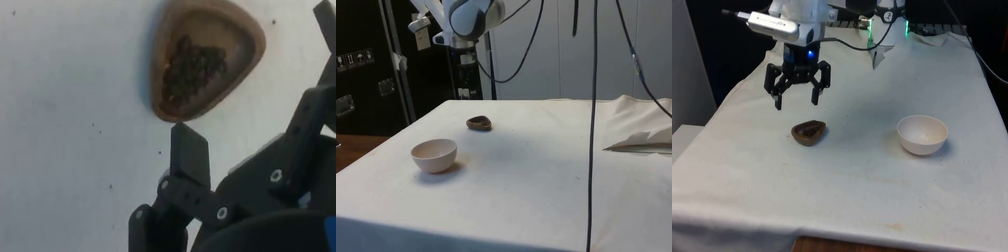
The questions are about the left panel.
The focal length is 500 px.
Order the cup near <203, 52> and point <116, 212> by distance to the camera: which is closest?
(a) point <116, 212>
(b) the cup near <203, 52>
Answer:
b
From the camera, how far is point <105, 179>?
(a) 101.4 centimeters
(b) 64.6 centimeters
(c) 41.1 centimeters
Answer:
c
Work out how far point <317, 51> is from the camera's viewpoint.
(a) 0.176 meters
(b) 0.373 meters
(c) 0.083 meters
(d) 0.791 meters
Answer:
b
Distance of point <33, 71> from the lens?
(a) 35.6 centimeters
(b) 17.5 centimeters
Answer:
a
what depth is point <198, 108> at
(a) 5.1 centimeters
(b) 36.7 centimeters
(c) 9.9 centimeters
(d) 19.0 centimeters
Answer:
b
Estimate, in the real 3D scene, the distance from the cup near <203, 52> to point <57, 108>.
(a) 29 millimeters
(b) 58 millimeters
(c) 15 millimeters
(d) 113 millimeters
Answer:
d
